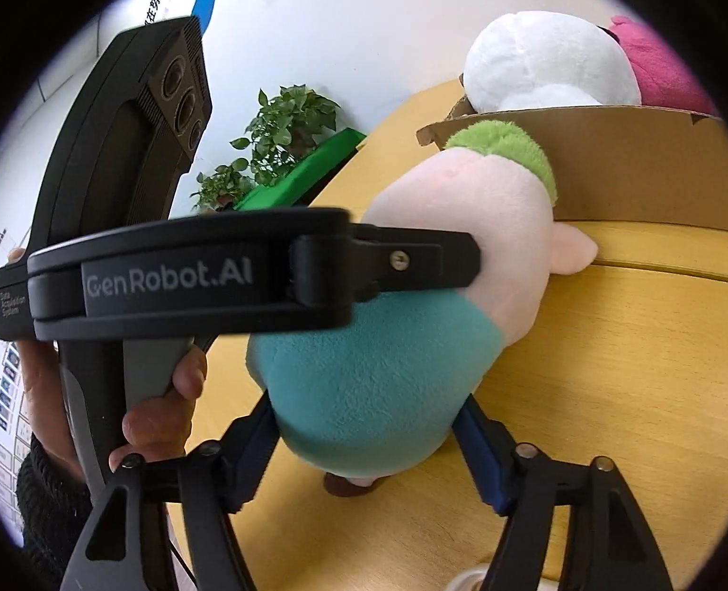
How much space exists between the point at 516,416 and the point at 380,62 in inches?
41.23

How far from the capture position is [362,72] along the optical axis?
31.83 inches

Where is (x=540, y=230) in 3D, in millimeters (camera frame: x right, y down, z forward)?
(65, -25, 92)

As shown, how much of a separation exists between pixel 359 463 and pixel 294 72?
129.6 cm

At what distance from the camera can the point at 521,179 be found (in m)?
0.091

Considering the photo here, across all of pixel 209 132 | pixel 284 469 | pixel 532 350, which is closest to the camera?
pixel 532 350

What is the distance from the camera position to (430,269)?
80 mm

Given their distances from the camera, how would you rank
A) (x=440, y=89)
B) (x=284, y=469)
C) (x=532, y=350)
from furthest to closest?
(x=440, y=89) → (x=284, y=469) → (x=532, y=350)

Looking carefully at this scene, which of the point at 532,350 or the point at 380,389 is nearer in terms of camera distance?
the point at 380,389

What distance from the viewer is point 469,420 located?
9.0 cm

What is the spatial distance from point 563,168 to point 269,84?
1.346 m

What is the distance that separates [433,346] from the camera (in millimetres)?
89

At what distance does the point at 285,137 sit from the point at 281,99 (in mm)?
250

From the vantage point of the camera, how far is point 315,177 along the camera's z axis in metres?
1.011

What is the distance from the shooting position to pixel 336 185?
20.71 inches

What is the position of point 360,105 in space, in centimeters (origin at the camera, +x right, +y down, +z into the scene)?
(-1.6, -73.0, 95.1)

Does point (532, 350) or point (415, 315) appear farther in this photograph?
point (532, 350)

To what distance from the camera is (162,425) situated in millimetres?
86

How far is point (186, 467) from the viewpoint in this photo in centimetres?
6.0

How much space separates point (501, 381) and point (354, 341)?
0.092 m

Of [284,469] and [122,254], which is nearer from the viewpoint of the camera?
[122,254]

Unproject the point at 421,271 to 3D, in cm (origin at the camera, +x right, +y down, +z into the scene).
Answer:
(1.6, -0.7, 7.9)

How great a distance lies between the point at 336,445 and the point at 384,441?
0.054 ft
